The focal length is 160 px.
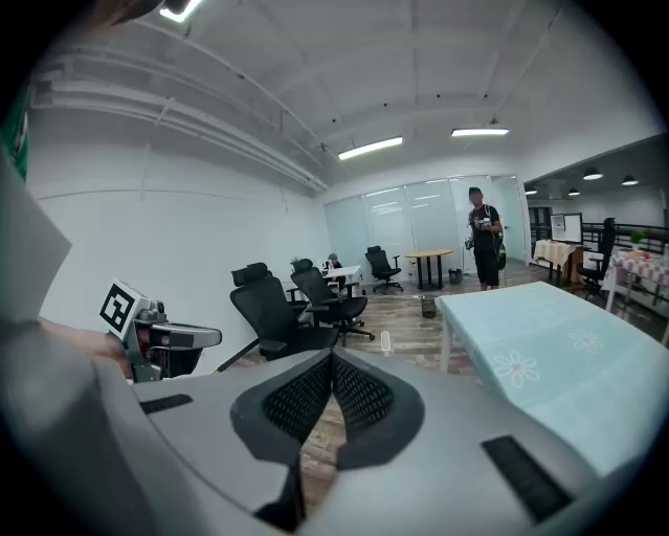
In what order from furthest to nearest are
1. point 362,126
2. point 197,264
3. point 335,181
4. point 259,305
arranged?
1. point 335,181
2. point 362,126
3. point 197,264
4. point 259,305

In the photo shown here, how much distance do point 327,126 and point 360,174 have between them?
147.2cm

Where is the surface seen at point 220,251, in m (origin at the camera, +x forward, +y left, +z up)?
(1.737, 1.435, 0.211)

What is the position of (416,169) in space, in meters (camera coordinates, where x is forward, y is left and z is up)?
(3.164, -1.928, 2.357)

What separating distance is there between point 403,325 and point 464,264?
8.538 feet

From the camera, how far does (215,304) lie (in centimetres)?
156.7

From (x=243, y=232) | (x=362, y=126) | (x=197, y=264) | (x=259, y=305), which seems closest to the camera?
(x=259, y=305)

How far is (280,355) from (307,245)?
8.808 feet

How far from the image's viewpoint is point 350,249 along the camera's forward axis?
4057 millimetres

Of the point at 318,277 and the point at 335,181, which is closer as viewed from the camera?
the point at 318,277

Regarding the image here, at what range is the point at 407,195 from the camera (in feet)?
11.009

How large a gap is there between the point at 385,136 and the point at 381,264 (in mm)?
2941

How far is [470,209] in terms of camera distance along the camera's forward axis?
2.873m

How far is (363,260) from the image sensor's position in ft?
13.045

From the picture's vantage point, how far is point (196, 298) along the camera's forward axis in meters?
1.378

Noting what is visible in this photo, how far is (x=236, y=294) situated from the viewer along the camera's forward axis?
1.083 meters

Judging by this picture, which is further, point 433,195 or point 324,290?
point 433,195

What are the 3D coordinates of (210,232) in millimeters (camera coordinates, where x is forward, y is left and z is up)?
(1638, 1518, 440)

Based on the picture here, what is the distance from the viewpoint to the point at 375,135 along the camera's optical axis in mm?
2843

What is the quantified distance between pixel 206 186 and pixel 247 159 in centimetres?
107.0

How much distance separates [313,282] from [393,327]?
1.178 m

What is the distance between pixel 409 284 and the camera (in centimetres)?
340.8

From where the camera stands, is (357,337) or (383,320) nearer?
(357,337)
